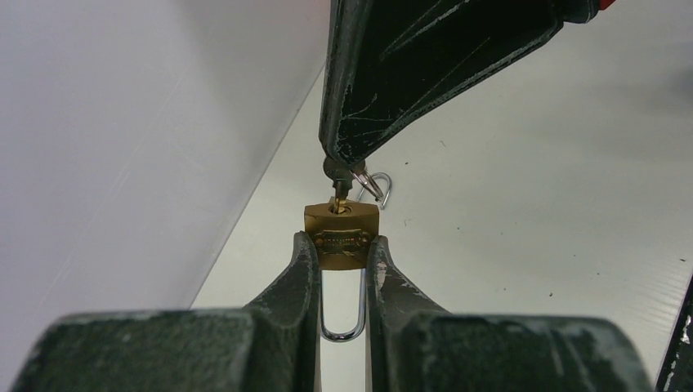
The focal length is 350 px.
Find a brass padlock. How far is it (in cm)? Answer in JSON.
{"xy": [342, 233], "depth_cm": 14.4}
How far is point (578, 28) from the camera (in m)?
0.492
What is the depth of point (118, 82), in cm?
59.2
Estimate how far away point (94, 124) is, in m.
0.583
